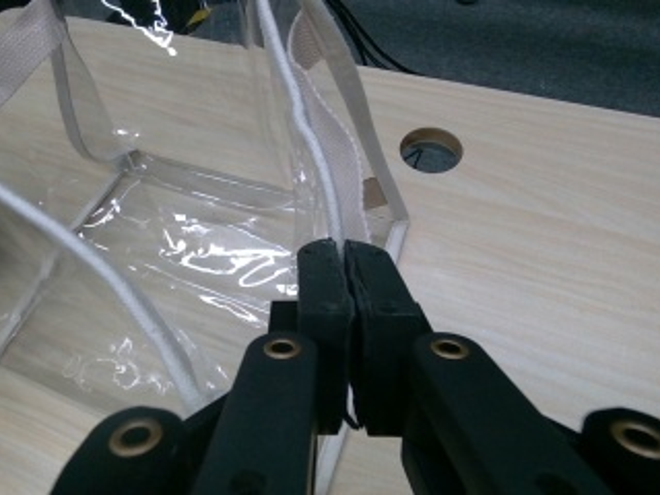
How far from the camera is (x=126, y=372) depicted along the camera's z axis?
0.935 ft

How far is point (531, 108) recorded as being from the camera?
1.274ft

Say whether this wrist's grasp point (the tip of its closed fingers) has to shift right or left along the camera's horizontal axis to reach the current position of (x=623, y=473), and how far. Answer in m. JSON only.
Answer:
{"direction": "right", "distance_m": 0.033}

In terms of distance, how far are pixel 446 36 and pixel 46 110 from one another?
4.378ft

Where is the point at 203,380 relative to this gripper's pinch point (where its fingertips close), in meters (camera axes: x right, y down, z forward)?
(-0.083, 0.079, 0.169)

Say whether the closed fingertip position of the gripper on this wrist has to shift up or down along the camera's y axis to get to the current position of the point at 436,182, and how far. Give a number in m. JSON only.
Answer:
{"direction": "up", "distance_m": 0.057}

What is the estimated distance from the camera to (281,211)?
0.345m

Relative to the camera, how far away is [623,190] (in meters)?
0.341

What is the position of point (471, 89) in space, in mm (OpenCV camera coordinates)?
(124, -140, 404)

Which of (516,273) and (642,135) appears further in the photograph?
(642,135)

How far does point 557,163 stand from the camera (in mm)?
356

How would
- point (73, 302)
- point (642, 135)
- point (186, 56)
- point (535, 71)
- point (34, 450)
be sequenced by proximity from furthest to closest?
point (535, 71)
point (186, 56)
point (642, 135)
point (73, 302)
point (34, 450)

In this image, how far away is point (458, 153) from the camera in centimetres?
37.2

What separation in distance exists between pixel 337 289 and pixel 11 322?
12.77 inches

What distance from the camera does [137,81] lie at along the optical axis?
1.432 ft

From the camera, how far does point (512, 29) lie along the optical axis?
1.449 meters

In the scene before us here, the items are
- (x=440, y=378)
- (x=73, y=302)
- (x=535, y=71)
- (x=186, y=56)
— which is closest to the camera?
(x=440, y=378)

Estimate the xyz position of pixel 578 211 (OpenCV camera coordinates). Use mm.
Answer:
(178, -26, 333)

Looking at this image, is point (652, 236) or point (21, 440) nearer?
point (21, 440)

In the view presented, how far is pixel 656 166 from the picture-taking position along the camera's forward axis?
35.1cm

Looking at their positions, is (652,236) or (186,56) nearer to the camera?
(652,236)

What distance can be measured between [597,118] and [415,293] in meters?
0.223

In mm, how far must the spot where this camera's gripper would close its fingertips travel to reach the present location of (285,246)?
220

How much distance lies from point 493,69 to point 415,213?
1217 mm

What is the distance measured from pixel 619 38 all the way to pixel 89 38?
4.978 ft

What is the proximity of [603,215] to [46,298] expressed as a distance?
408 mm

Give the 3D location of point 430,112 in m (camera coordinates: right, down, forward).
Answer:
(0.085, -0.116, 0.392)
